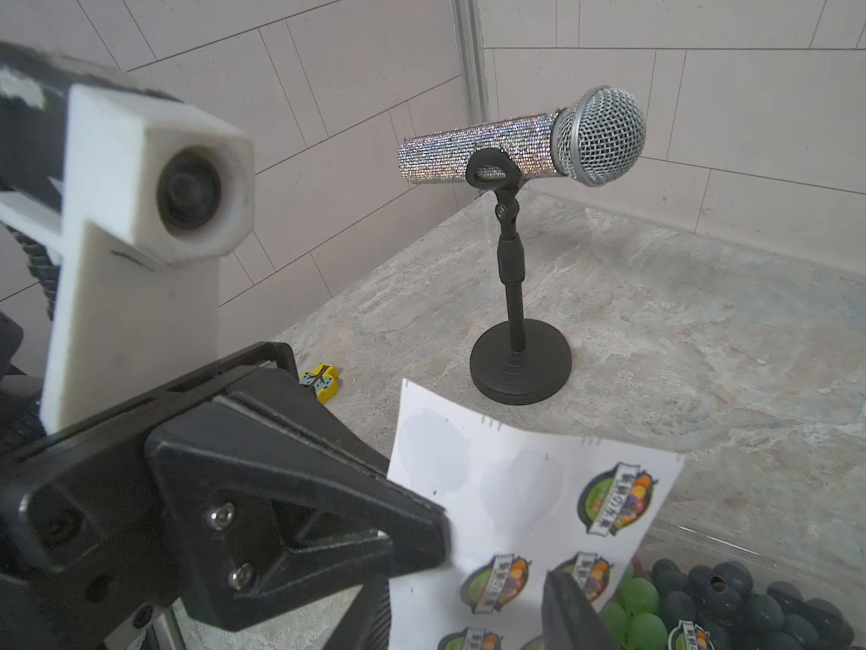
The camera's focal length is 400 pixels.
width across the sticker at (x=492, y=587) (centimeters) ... 1.3
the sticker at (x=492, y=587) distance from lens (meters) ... 0.113
